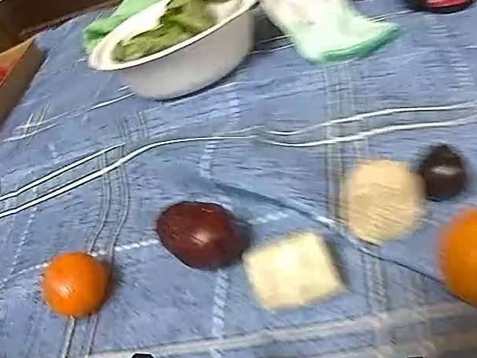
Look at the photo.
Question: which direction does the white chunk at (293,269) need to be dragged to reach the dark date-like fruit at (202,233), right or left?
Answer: left

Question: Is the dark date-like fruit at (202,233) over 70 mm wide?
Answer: no

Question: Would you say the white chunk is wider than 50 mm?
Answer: no

